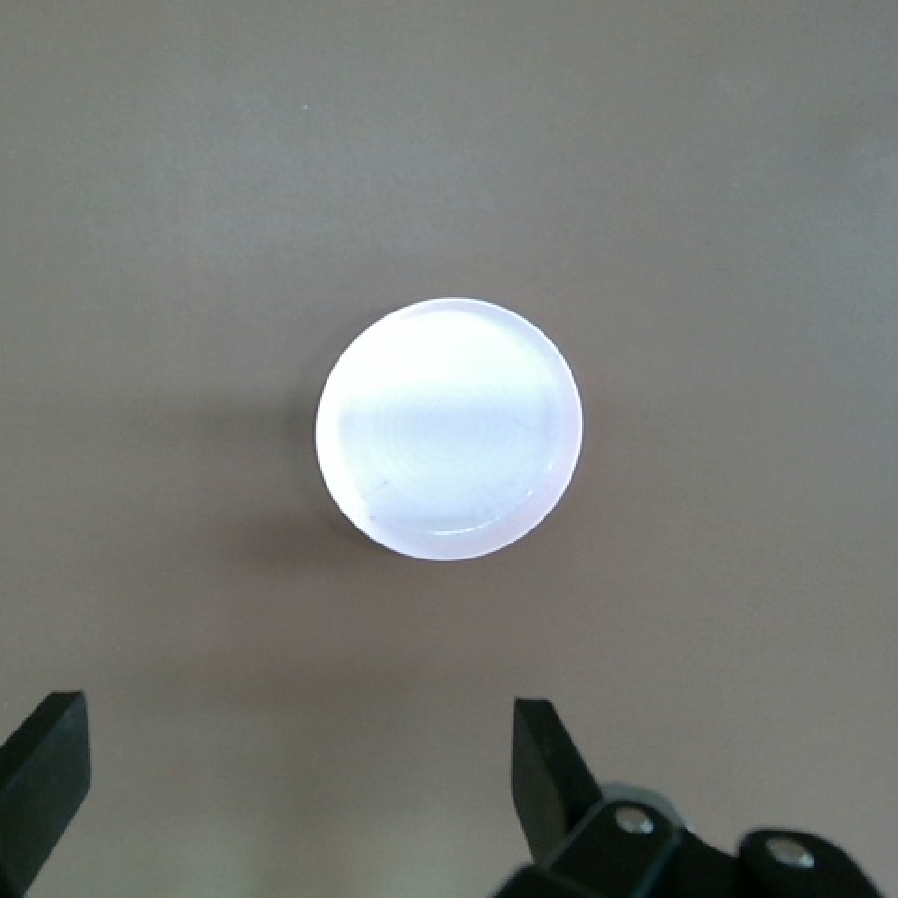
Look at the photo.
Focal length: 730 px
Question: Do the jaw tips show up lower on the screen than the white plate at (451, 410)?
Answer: Yes.

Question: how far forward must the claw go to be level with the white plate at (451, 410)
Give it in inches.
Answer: About 14.1 in along the axis.

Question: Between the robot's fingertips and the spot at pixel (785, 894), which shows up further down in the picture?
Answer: The spot at pixel (785, 894) is further down in the picture.

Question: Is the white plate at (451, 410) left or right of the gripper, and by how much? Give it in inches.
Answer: My estimate is 3.3 in to the right.

